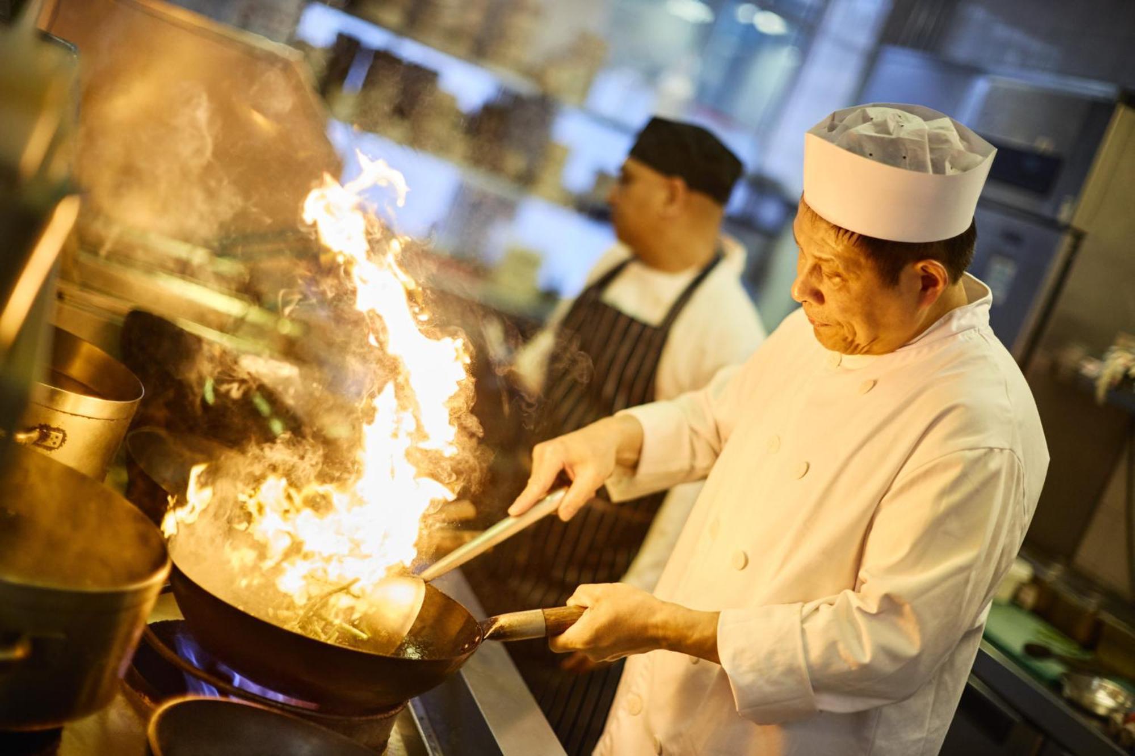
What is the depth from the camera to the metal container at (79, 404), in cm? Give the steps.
Opposite edges: (103, 350), (54, 459)
Real size across the view ≈ 18.1 cm
Apparent size = √((103 − 54)² + (459 − 350)²) = 120 px
Focal length ≈ 970 px
Depth = focal length × real size / apparent size = 970 × 18.1 / 120 = 146.3 cm
